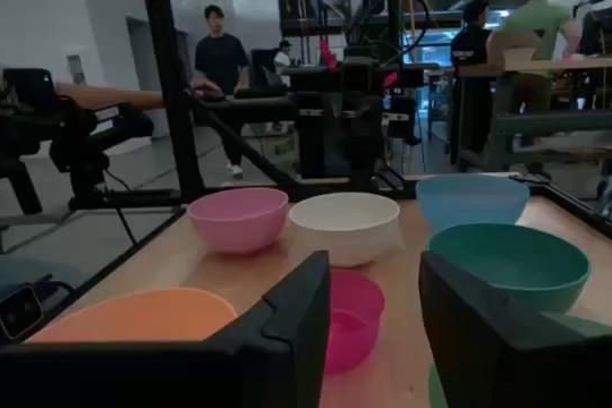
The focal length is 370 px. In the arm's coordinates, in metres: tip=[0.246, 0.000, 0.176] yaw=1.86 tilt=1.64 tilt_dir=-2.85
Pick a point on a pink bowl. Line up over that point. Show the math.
Pink bowl: pixel (357, 296)
Going straight down, the gripper lands: below the picture
Gap right in the picture ≈ 0.003 m
Gap up in the picture ≈ 0.245 m
Picture right, in the arm's axes = (cos(yaw), sin(yaw)) = (cos(1.86), sin(1.86)) = (-0.285, 0.958)
Picture up, in the arm's axes = (-sin(yaw), cos(yaw)) = (-0.958, -0.285)
Move = gap right * picture right + gap up * picture up = 0.003 * (-0.285, 0.958) + 0.245 * (-0.958, -0.285) = (-0.236, -0.067) m
Target = tip + move = (0.246, 0.000) + (-0.236, -0.067) = (0.010, -0.067) m
Length of the move = sqrt((-0.236)^2 + (-0.067)^2) = 0.245 m
Lined up before moving (within 0.02 m)? 0.245 >= 0.02, so no
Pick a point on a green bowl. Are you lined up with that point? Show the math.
Green bowl: pixel (533, 265)
Going straight down, the gripper lands: below the picture
Gap right in the picture ≈ 0.201 m
Gap up in the picture ≈ 0.275 m
Picture right, in the arm's axes = (cos(yaw), sin(yaw)) = (cos(1.86), sin(1.86)) = (-0.285, 0.958)
Picture up, in the arm's axes = (-sin(yaw), cos(yaw)) = (-0.958, -0.285)
Move = gap right * picture right + gap up * picture up = 0.201 * (-0.285, 0.958) + 0.275 * (-0.958, -0.285) = (-0.321, 0.114) m
Target = tip + move = (0.246, 0.000) + (-0.321, 0.114) = (-0.075, 0.114) m
Length of the move = sqrt((-0.321)^2 + 0.114^2) = 0.341 m
Lined up (within 0.02 m)? 0.341 >= 0.02, so no
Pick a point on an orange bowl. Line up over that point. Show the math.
Orange bowl: pixel (168, 315)
Going straight down, the gripper lands: below the picture
Gap right in the picture ≈ -0.175 m
Gap up in the picture ≈ 0.198 m
Picture right, in the arm's axes = (cos(yaw), sin(yaw)) = (cos(1.86), sin(1.86)) = (-0.285, 0.958)
Picture up, in the arm's axes = (-sin(yaw), cos(yaw)) = (-0.958, -0.285)
Move = gap right * picture right + gap up * picture up = -0.175 * (-0.285, 0.958) + 0.198 * (-0.958, -0.285) = (-0.140, -0.224) m
Target = tip + move = (0.246, 0.000) + (-0.140, -0.224) = (0.106, -0.224) m
Length of the move = sqrt((-0.140)^2 + (-0.224)^2) = 0.264 m
Lined up before moving (within 0.02 m)? 0.264 >= 0.02, so no
